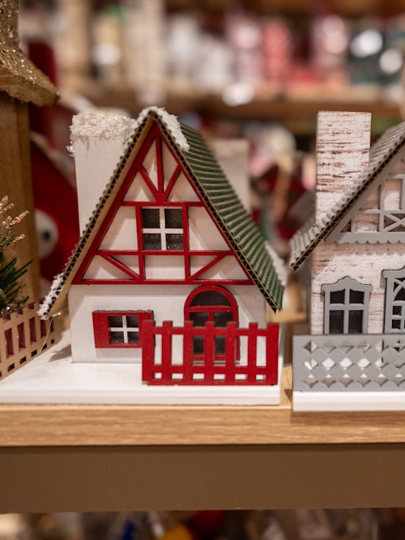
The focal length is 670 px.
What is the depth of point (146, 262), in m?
0.361
